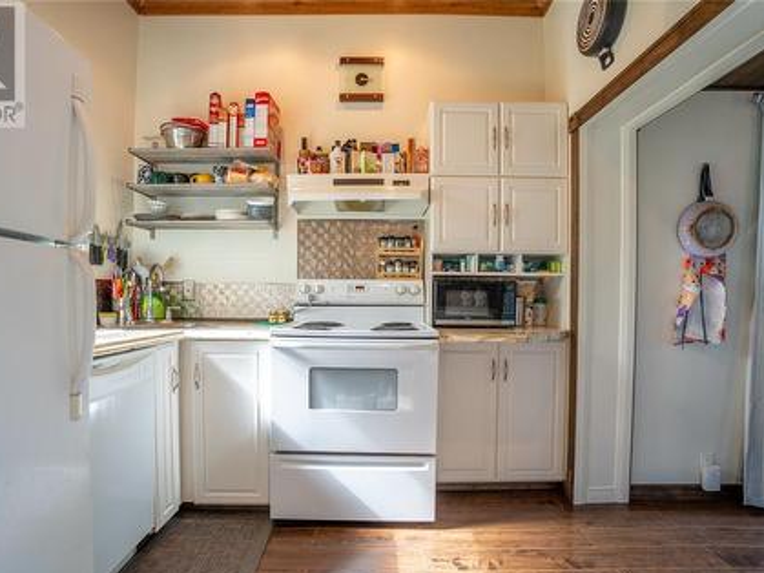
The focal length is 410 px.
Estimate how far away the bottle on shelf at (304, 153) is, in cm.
239.9
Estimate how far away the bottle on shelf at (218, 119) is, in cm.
239.1
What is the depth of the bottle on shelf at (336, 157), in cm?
237.7
